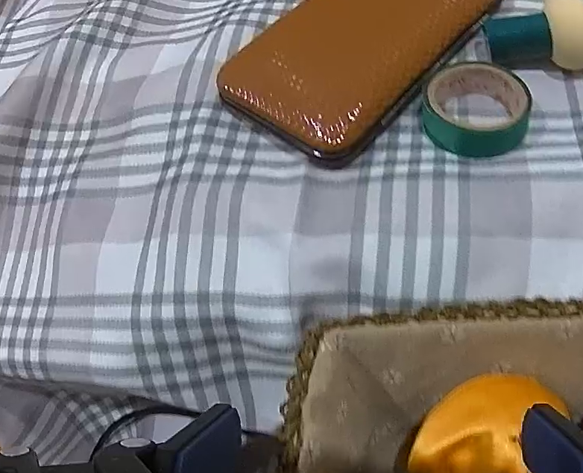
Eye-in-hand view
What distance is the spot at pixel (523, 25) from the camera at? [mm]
231

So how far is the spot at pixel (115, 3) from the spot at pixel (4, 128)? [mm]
98

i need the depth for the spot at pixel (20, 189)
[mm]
274

